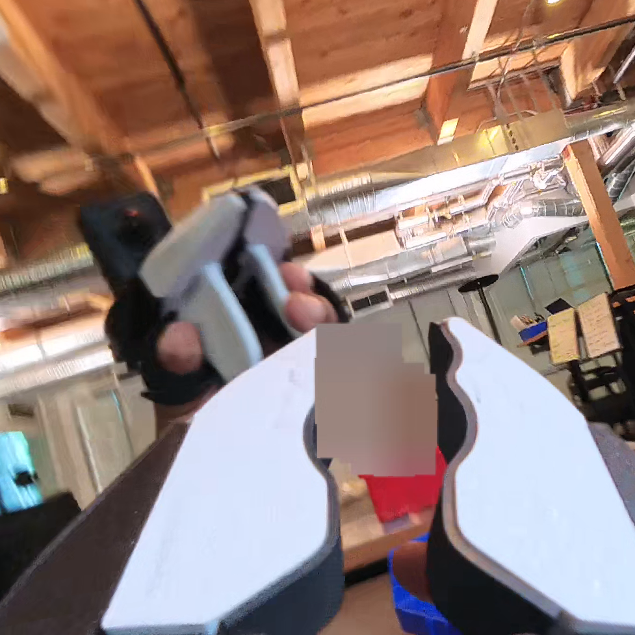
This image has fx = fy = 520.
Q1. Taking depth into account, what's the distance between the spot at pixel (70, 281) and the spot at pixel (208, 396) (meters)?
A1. 4.300 m.

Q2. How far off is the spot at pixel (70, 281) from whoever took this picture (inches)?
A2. 164.6 in.

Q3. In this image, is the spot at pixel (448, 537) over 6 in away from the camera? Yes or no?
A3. No.

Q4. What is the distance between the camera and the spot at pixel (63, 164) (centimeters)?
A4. 411.5 cm.

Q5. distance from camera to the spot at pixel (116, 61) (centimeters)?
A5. 345.8 cm.

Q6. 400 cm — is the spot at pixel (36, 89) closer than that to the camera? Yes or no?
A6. Yes.

